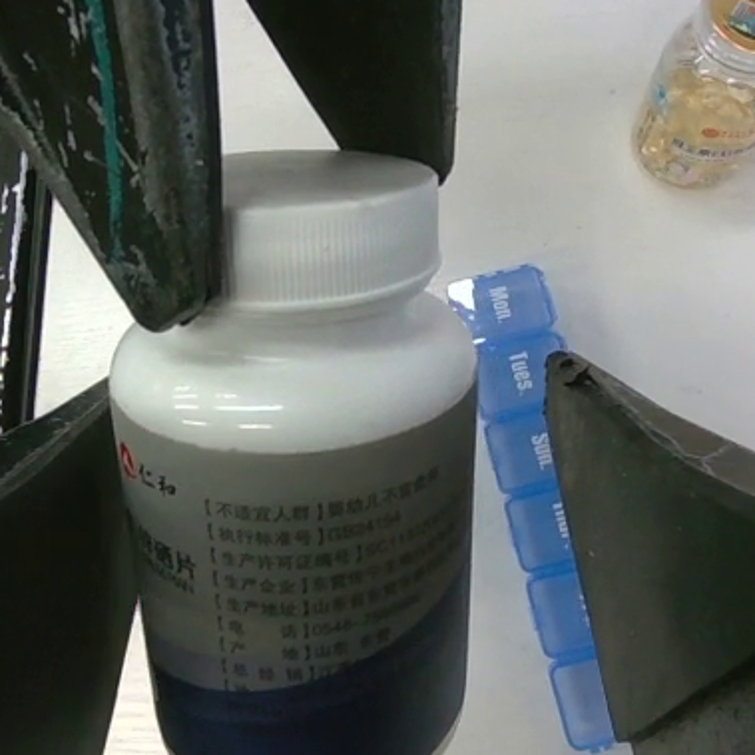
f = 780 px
Q1. Relative to my fingertips, how far to the side is the blue pill organiser at (508,307)?
A. right 2.3 in B. left 2.3 in
A1. A

Q2. how much further forward from the fingertips to the blue pill organiser at (508,307)
A. 2.8 in B. 4.0 in C. 8.3 in D. 5.8 in
A2. B

Q3. How far across, left or right, is the white cap at (331,228) from the jaws? I need it in inches.
A3. Left 0.1 in.

Q4. you're the gripper. is the white pill bottle at (295,427) less than 1 in from your fingertips?
A. Yes B. No
A4. B

